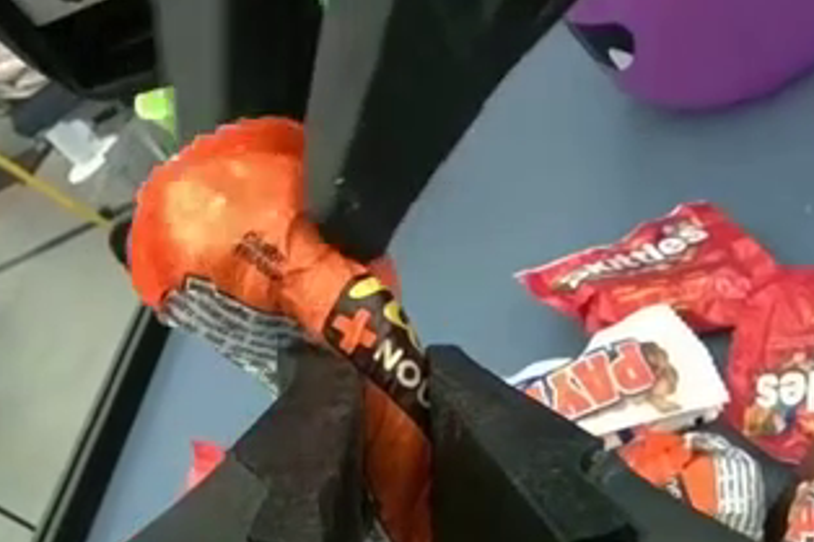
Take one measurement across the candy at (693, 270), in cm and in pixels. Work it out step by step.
True size ≈ 6.9 cm
Edge pixels: (578, 318), (758, 244)
Size in pixels = sqrt((758 - 578)^2 + (318 - 244)^2) = 195 px
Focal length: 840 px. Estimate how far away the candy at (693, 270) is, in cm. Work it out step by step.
Distance = focal length * true size / size in pixels = 840 * 6.9 / 195 = 29.7 cm
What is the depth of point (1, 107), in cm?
300.4
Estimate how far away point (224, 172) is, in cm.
10.4
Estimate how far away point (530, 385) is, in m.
0.277
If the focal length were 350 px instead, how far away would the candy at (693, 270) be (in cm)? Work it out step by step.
Distance = focal length * true size / size in pixels = 350 * 6.9 / 195 = 12.4 cm
